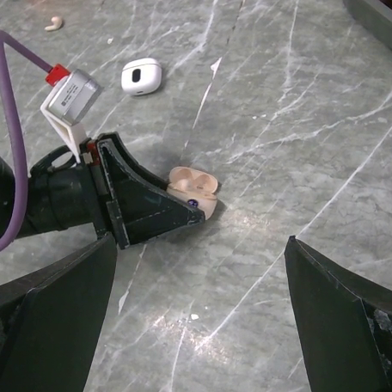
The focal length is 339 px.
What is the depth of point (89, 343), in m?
0.119
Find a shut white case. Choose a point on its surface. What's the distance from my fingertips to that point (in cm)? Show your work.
Where the fingertips would meet: pixel (198, 246), depth ≈ 14.9 cm
Shut white case: pixel (142, 76), depth ≈ 41.8 cm
Forward = object depth - fingertip depth = 41.8 - 14.9 = 26.9 cm
Right of the fingertips ≈ -8.0 cm
Down from the fingertips ≈ -17.8 cm
Distance = √(forward² + right² + down²) = √(26.9² + (-8.0)² + (-17.8)²) = 33.2 cm
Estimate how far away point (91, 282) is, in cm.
12.1
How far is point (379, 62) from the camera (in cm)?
35.5
